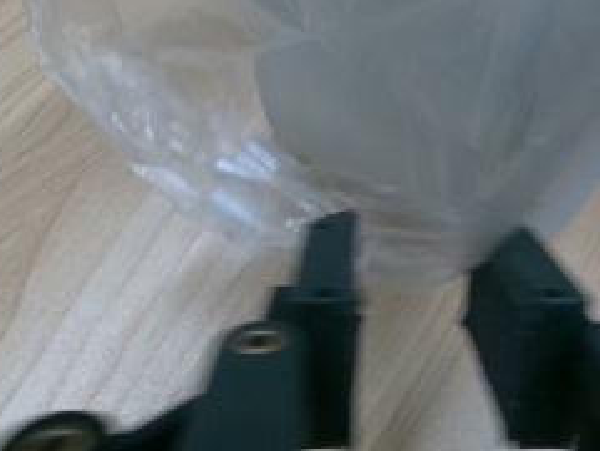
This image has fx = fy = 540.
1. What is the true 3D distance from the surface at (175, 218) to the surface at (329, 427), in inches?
roughly 3.8 inches
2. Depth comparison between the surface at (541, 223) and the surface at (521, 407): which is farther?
the surface at (541, 223)
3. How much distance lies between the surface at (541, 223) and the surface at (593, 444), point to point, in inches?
roughly 2.8 inches
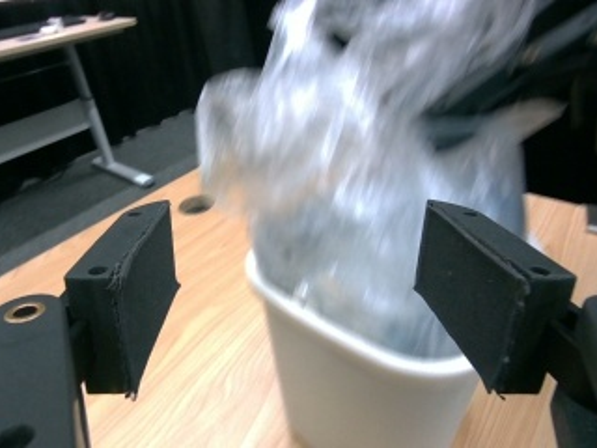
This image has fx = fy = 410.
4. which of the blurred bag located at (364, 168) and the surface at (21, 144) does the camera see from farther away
the surface at (21, 144)
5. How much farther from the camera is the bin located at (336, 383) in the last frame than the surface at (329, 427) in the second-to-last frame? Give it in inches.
4.7 inches
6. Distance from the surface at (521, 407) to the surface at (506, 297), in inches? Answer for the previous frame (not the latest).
roughly 0.7 inches
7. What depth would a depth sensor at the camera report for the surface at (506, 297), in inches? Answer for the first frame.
roughly 3.1 inches
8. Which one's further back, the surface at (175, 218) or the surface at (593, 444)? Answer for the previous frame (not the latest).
the surface at (175, 218)
